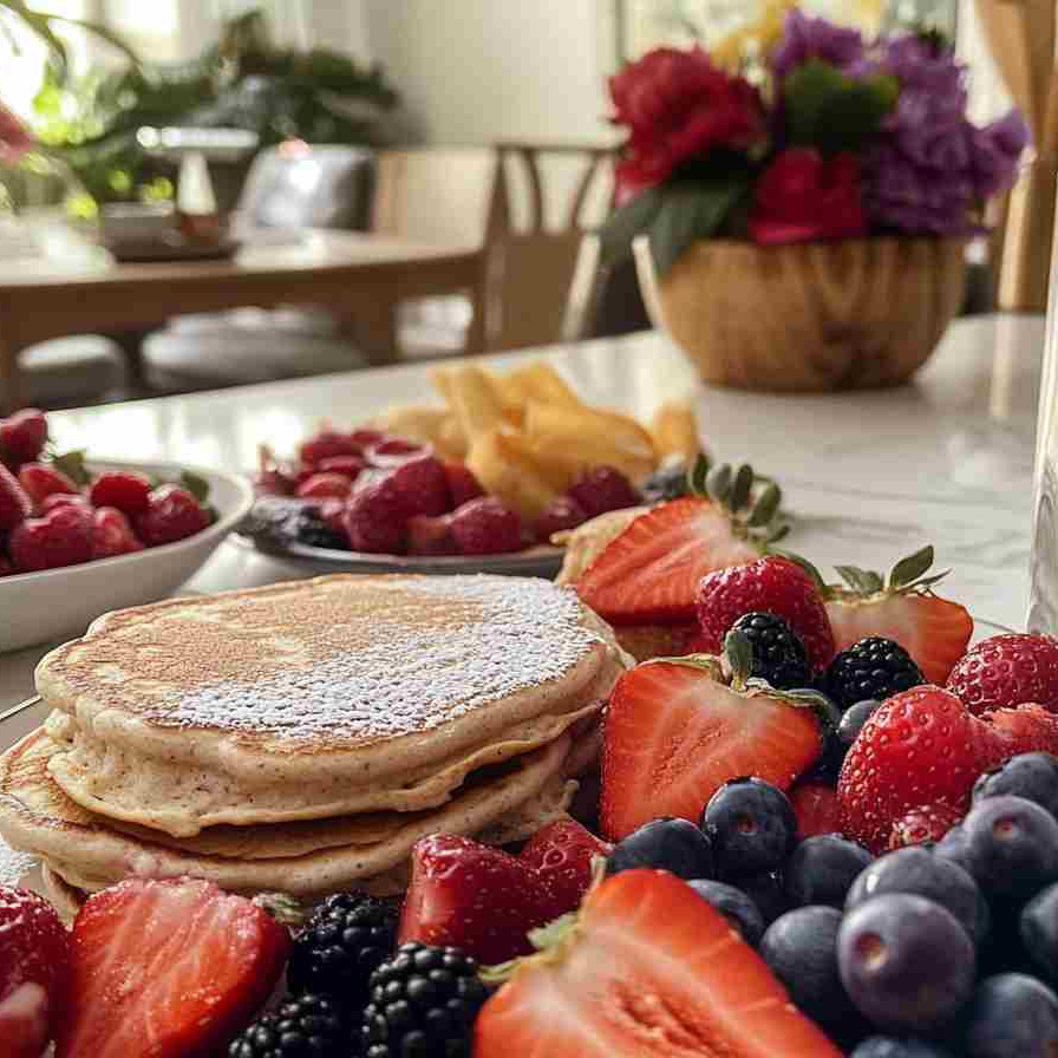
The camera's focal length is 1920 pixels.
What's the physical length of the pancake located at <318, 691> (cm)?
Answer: My estimate is 10.0 cm.
